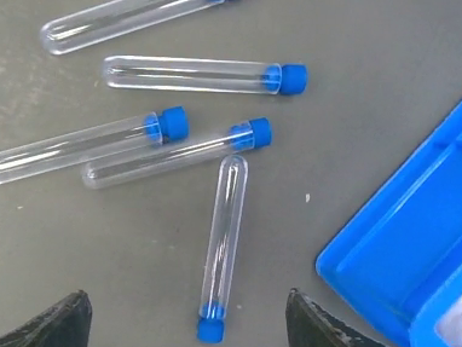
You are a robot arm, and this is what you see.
**Which half of the frame is the better place to drop a tool that must not touch the blue-capped test tube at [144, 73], left or right?**
Right.

**Sweeping your eyes across this photo in one direction, from which side, left or right, should you start so that the blue-capped test tube is seen before the blue cap at [294, 73]?**
Left.

